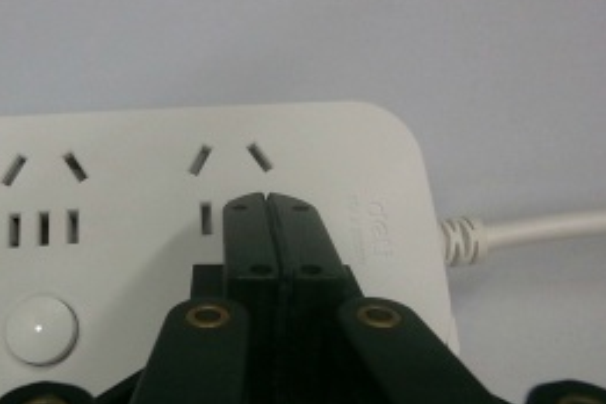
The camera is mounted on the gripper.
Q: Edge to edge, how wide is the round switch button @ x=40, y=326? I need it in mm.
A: 15 mm.
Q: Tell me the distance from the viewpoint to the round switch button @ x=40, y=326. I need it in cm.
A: 10.5 cm.
